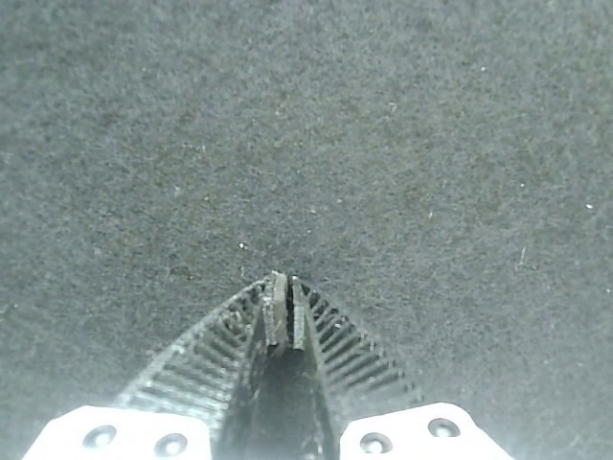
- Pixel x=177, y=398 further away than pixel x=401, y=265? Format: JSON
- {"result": false}
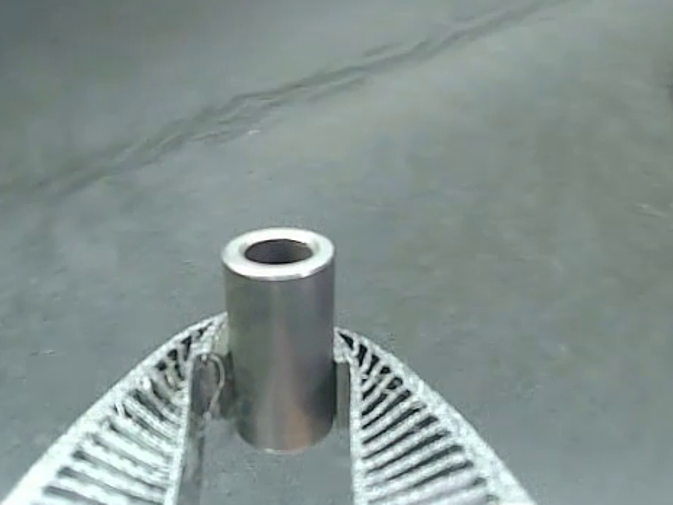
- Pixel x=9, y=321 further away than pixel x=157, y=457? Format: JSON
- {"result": true}
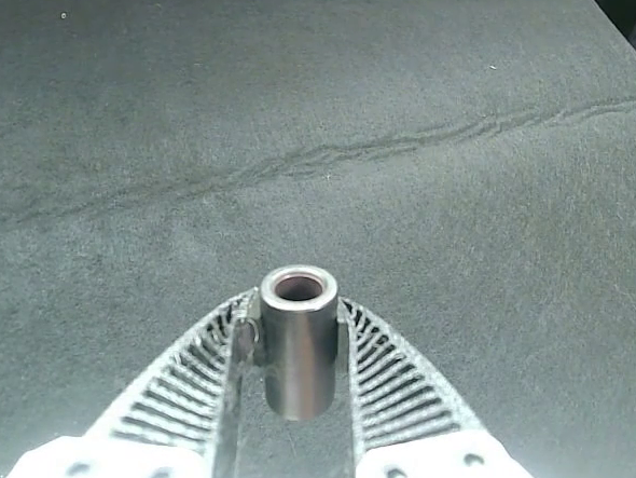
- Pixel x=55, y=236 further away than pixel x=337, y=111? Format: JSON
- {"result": false}
